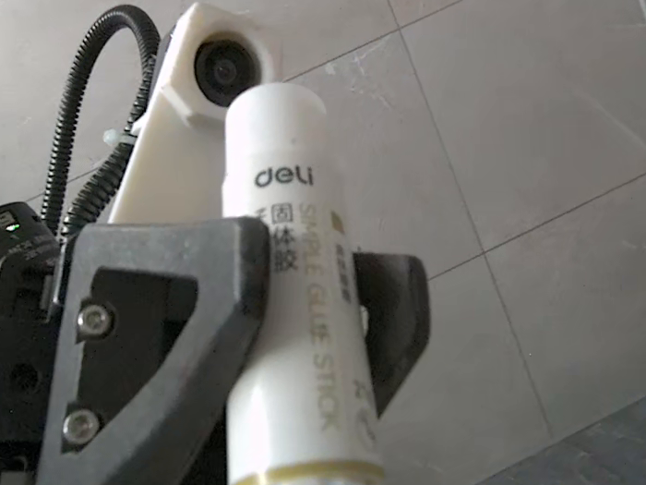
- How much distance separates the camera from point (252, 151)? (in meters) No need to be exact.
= 0.12
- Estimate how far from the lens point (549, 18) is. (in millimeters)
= 681
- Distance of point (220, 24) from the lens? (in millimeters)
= 180
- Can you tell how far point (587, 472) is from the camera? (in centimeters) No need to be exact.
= 60
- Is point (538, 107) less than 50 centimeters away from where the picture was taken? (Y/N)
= N.
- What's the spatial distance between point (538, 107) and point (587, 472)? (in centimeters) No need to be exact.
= 35
